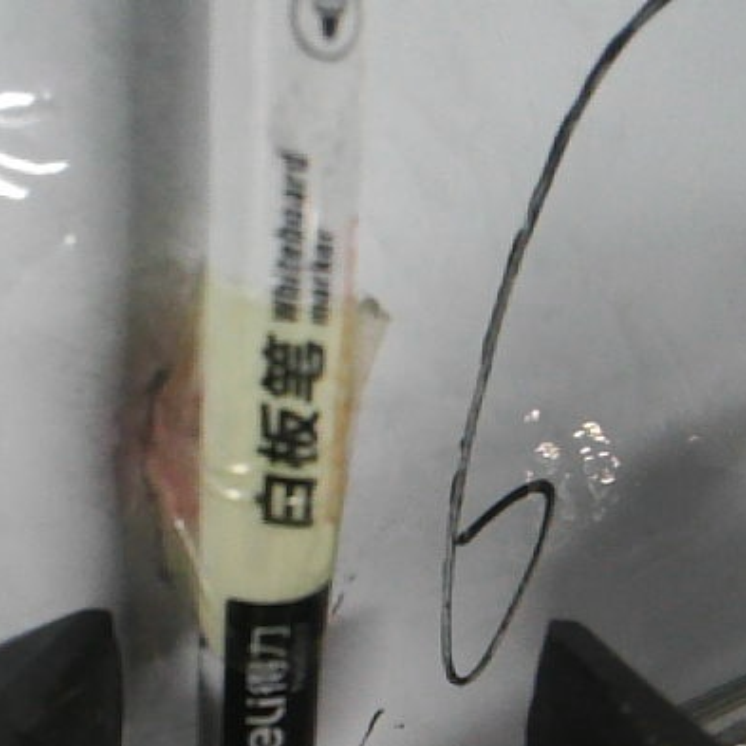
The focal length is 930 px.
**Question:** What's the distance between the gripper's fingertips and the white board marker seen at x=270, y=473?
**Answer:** 3 cm

